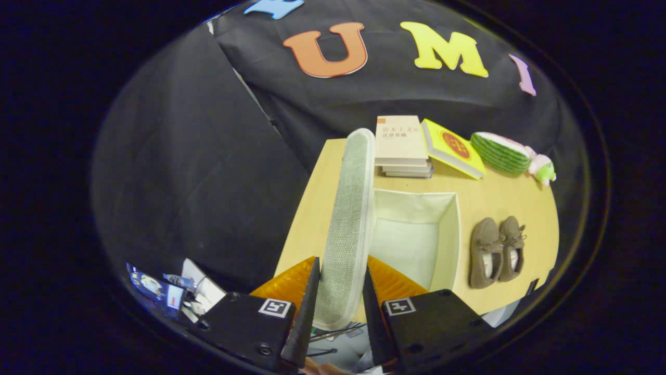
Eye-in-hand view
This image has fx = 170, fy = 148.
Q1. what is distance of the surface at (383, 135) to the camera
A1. 0.54 m

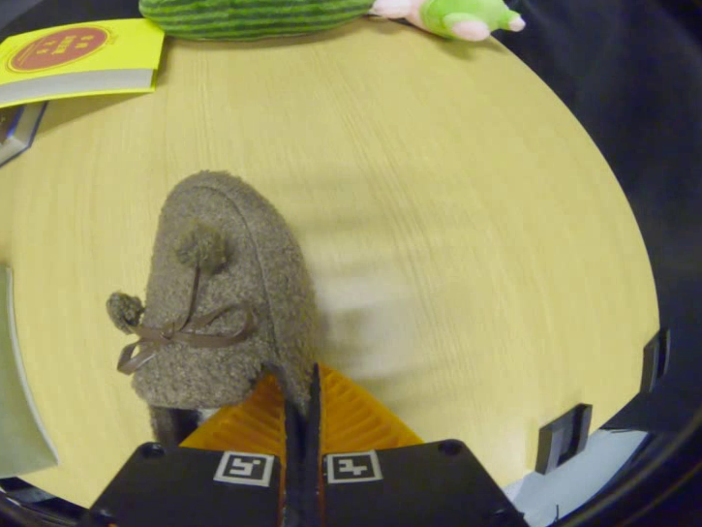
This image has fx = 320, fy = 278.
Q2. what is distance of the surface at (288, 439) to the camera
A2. 0.09 m

